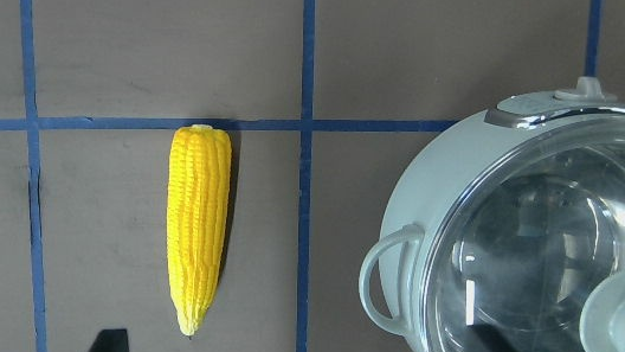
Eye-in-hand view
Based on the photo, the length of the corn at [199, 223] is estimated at 185 mm.
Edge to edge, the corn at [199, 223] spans 53 mm.
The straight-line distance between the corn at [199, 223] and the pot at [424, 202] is 175 mm.
